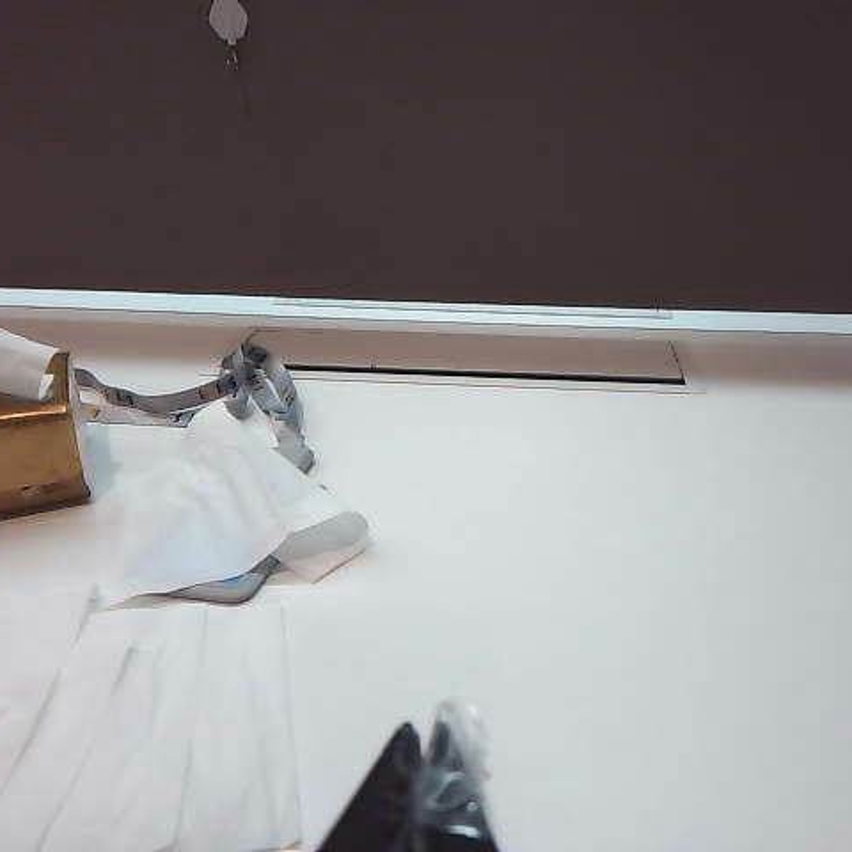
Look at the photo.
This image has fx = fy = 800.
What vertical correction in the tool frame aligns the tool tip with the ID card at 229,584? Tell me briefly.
Move 18.8 cm down.

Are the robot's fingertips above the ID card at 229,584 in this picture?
No.

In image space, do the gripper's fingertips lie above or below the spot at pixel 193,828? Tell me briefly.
In the image, the gripper's fingertips are above the spot at pixel 193,828.

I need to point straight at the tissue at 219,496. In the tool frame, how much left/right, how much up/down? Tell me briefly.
Move the gripper 15.3 cm left and 18.3 cm down.

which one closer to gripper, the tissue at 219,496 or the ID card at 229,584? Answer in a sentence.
For the tissue at 219,496 versus the ID card at 229,584, the item nearer the tool tip is the ID card.

